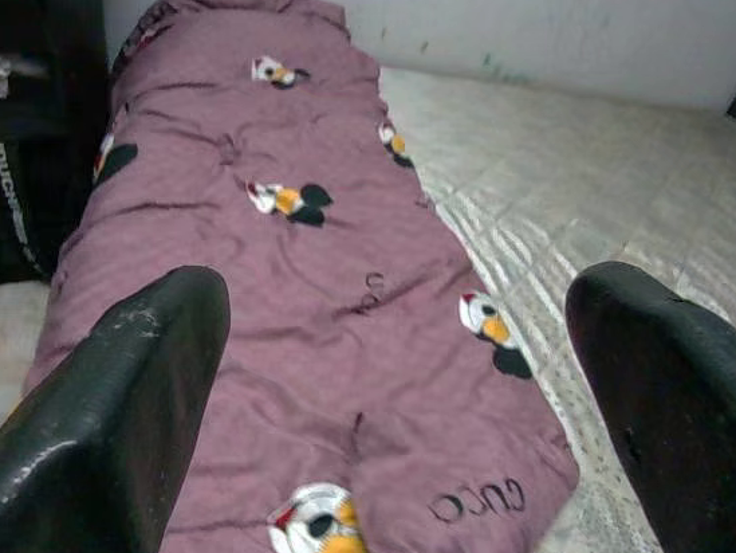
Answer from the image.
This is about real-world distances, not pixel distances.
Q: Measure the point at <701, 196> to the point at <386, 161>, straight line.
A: 0.711 meters
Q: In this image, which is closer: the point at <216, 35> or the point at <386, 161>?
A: the point at <386, 161>
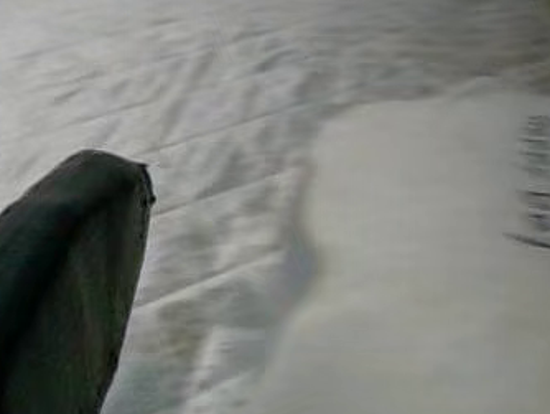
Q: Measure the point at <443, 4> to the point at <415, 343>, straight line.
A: 0.764 meters
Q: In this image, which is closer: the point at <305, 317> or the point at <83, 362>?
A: the point at <83, 362>
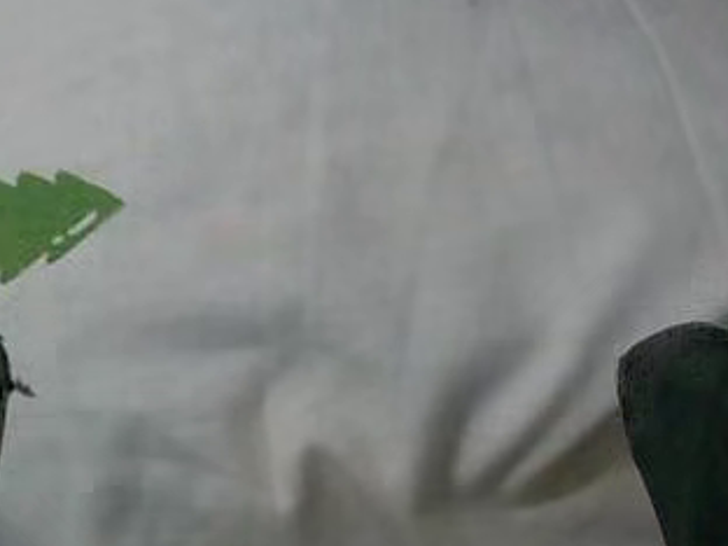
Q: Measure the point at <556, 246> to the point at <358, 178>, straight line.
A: 0.049 meters
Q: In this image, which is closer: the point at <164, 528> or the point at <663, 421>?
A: the point at <663, 421>
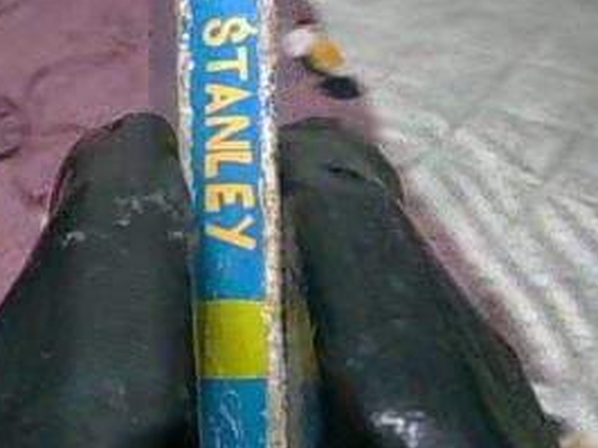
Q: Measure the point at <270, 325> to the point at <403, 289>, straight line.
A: 0.012 meters
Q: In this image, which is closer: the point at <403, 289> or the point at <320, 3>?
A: the point at <403, 289>
